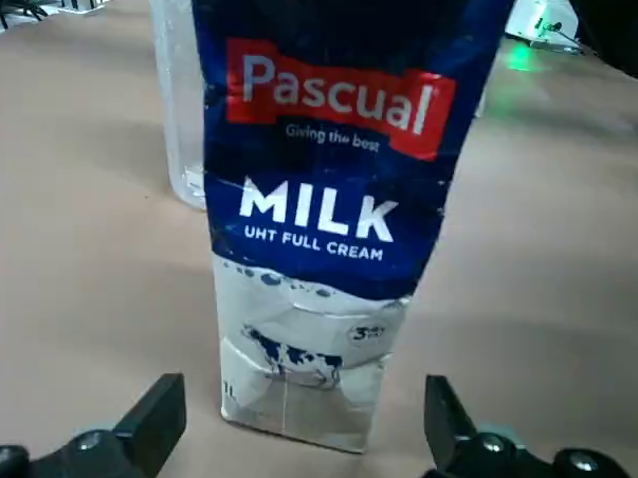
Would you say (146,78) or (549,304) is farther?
(146,78)

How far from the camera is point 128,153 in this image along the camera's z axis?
15.34 inches

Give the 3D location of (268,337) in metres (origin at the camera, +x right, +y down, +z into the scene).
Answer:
(-0.018, 0.036, 0.148)

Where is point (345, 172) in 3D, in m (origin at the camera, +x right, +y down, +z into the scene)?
(0.007, -0.018, 0.112)

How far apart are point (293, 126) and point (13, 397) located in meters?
0.200

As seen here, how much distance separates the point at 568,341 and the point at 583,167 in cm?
32.4

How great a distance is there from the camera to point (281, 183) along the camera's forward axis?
11.7 cm

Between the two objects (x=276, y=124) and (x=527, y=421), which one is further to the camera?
(x=527, y=421)

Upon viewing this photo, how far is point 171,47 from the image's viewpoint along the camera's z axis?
26.6cm

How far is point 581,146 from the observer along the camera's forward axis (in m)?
0.560

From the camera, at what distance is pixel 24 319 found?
0.769 ft

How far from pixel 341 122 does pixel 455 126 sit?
28mm

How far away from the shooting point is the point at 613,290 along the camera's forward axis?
32.3cm

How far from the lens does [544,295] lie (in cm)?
30.7

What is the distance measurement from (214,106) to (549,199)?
1.382ft

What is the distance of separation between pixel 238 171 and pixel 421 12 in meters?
0.061

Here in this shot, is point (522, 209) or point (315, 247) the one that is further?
point (522, 209)

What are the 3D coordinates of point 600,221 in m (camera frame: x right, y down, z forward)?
(0.284, -0.018, 0.405)

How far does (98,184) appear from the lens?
346 millimetres

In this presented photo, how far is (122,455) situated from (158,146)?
0.365 m

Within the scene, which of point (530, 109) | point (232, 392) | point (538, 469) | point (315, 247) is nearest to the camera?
point (538, 469)

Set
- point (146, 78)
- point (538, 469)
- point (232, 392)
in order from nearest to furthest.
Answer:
point (538, 469), point (232, 392), point (146, 78)

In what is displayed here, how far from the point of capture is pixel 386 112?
101 mm
